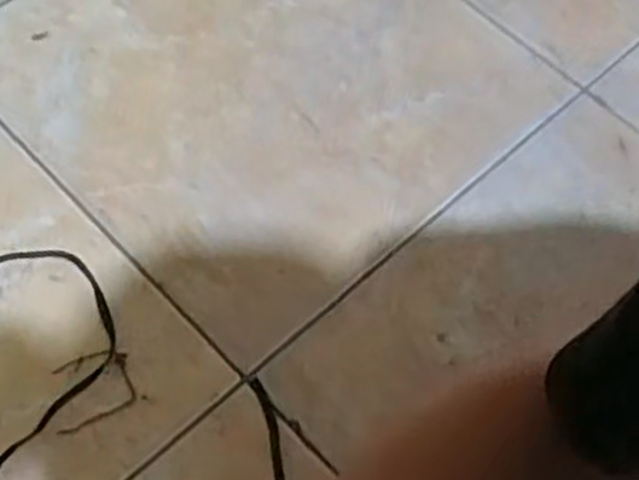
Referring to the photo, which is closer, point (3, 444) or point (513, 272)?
point (3, 444)

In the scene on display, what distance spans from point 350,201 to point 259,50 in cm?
16.7

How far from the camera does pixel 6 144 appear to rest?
0.691m

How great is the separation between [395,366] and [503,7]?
38.7cm

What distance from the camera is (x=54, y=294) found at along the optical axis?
63.0 cm

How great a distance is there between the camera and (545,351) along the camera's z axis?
637 mm

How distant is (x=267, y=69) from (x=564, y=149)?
258 mm

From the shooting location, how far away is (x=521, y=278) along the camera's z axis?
67.4 centimetres

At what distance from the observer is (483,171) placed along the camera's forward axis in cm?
73.8

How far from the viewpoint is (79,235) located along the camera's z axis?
655mm

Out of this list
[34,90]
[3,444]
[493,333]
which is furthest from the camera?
[34,90]

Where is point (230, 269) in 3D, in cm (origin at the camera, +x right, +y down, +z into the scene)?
(-6.7, 2.2, 65.6)

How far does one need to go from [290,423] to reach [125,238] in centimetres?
18.7

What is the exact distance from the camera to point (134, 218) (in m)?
0.664

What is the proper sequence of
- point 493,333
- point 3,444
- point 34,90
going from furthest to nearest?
point 34,90 → point 493,333 → point 3,444

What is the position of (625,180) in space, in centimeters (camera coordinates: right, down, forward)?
(24.5, -4.8, 73.1)

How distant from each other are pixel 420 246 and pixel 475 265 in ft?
0.142

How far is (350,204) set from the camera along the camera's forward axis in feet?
2.315

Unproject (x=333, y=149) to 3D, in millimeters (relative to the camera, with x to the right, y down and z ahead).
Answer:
(12, -74, 730)

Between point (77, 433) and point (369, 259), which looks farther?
point (369, 259)

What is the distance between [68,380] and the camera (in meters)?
0.595

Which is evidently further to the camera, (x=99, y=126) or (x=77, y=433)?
(x=99, y=126)

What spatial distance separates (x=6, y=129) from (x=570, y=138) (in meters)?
0.466
